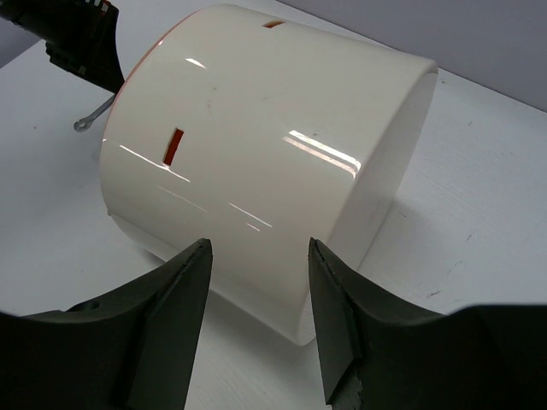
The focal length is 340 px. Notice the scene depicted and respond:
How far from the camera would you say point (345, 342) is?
0.076 metres

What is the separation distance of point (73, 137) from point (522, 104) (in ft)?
2.281

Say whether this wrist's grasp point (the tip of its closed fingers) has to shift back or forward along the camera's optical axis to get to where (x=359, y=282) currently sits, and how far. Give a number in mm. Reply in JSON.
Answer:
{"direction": "back", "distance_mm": 54}

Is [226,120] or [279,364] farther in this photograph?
[279,364]

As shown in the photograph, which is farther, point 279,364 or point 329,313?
point 279,364

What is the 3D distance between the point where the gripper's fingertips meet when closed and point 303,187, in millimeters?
44

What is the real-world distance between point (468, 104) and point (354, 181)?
38.4 centimetres

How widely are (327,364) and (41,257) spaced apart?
1.689ft

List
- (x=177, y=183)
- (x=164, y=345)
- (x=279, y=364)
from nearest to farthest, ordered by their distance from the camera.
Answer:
(x=164, y=345) → (x=177, y=183) → (x=279, y=364)

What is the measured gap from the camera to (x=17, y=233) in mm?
505

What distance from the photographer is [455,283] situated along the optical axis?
356mm

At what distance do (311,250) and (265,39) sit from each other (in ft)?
0.471

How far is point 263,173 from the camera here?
18.2 centimetres

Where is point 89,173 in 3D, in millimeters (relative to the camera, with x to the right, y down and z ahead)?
(-296, -58, 534)

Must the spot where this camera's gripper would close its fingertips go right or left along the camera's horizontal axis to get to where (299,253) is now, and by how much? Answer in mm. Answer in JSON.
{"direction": "right", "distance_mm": 20}

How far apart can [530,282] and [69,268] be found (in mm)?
561

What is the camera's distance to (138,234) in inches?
9.84

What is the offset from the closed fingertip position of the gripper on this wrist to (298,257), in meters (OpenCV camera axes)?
(0.020, 0.009, 0.030)

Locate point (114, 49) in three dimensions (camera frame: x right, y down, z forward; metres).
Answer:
(-0.211, -0.212, 0.438)

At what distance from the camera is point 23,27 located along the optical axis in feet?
1.215

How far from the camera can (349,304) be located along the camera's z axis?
3.13 inches

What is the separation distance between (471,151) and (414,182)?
85 mm

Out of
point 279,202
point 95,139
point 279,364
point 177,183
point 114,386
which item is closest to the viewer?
point 114,386

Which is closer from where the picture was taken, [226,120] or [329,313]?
[329,313]

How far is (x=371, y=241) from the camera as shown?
0.374 meters

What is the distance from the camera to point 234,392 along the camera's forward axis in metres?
0.350

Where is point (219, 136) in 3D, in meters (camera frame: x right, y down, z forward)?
(-0.031, -0.042, 0.192)
